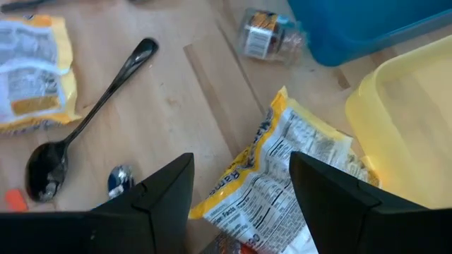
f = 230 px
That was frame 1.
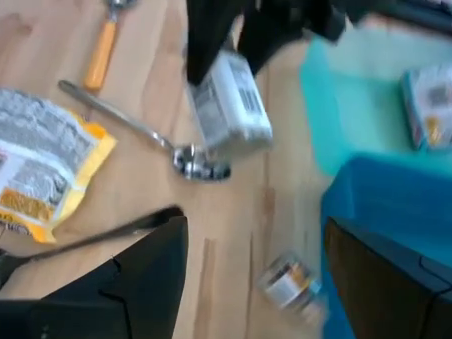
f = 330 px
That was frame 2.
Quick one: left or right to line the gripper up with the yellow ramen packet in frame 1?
left
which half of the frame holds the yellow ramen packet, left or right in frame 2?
left
